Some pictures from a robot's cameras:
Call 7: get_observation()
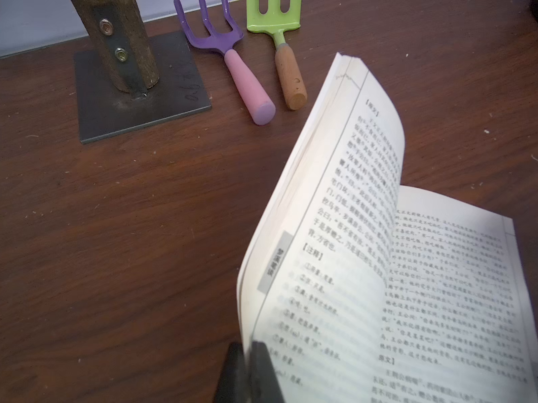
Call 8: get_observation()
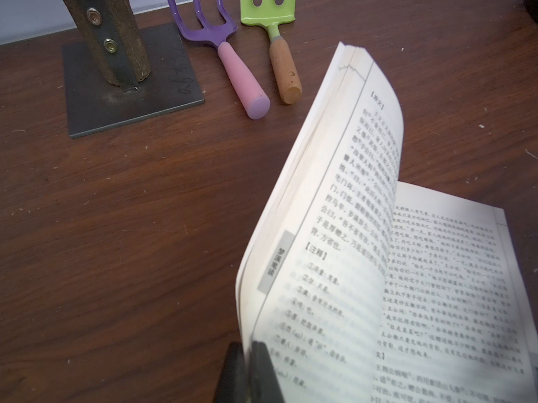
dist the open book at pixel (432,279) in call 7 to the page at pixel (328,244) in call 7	12.8 centimeters
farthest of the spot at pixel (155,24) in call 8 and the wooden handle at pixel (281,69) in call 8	the spot at pixel (155,24) in call 8
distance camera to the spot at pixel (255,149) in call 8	23.1 centimeters
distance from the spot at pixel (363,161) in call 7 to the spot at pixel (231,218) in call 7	11.5 centimeters
